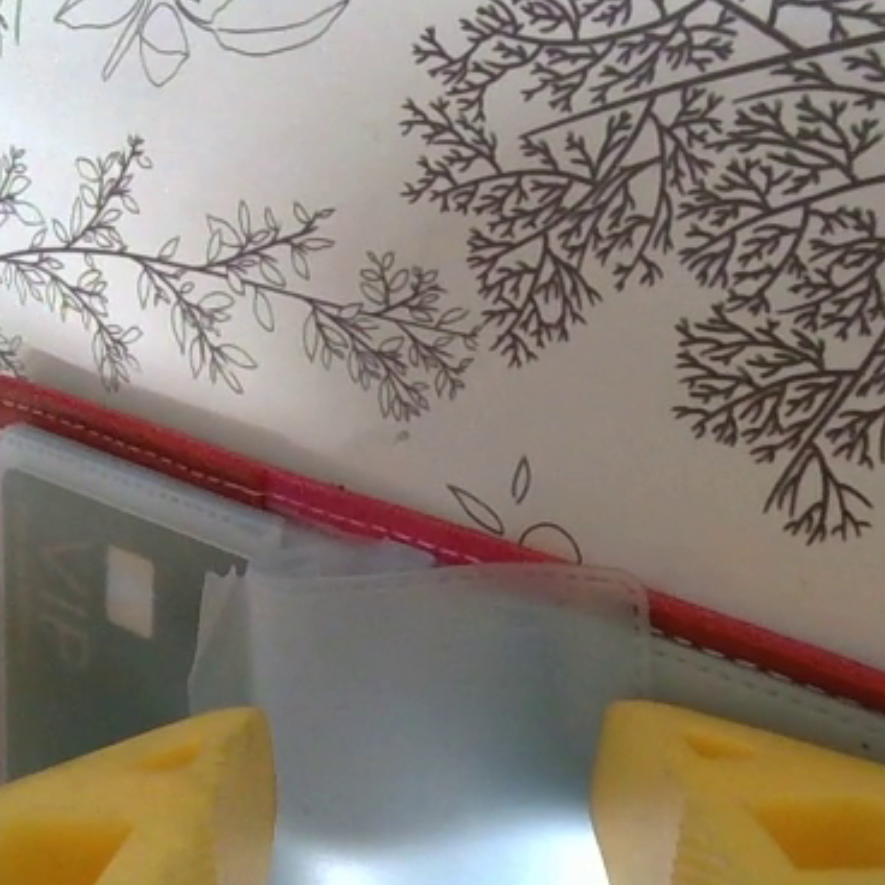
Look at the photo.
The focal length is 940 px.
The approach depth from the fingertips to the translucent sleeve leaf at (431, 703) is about 0.005 m.
